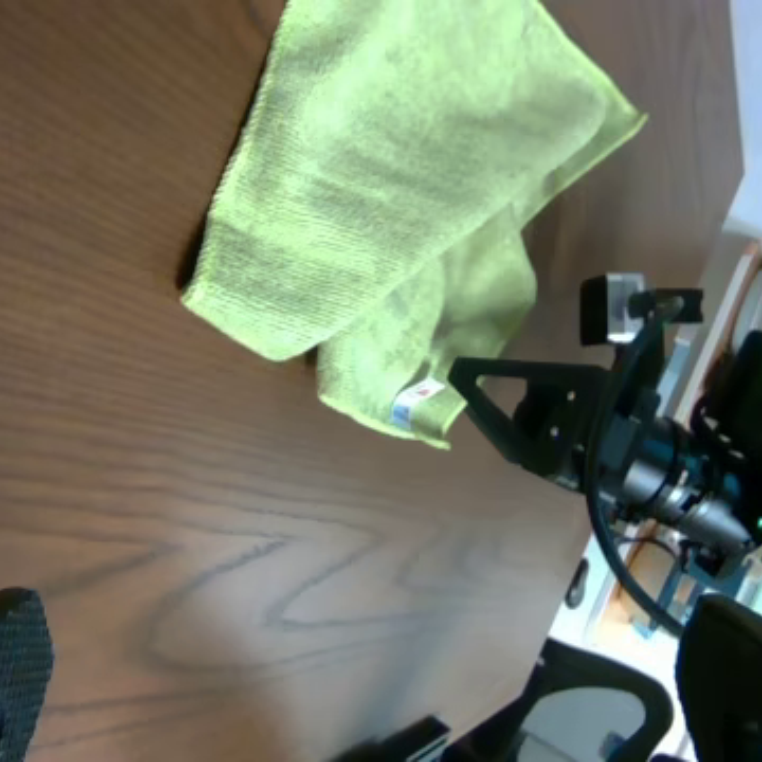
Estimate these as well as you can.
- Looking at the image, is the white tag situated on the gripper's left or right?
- Right
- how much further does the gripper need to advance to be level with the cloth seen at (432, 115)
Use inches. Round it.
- 11 inches
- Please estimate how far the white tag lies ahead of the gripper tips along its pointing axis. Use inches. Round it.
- 11 inches
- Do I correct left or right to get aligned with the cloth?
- Right
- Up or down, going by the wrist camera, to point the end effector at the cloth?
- Up
